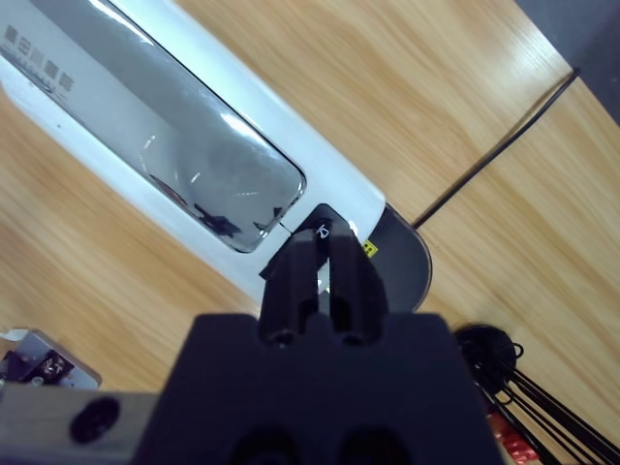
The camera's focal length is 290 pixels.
Question: For this image, determine the depth of the surface at (25, 257).
1: 16.9 cm 2: 8.4 cm 3: 34.3 cm
Answer: 3

Question: For this image, determine the depth of the surface at (261, 106).
1: 3.8 cm 2: 7.1 cm 3: 13.2 cm 4: 24.5 cm
Answer: 3

Question: For this image, determine the depth of the surface at (536, 199).
1: 10.8 cm 2: 68.0 cm 3: 19.9 cm 4: 36.8 cm
Answer: 4

Question: For this image, determine the depth of the surface at (61, 32).
1: 21.3 cm 2: 12.6 cm
Answer: 2

Question: For this image, determine the depth of the surface at (205, 248).
1: 7.2 cm 2: 14.5 cm 3: 29.3 cm
Answer: 2

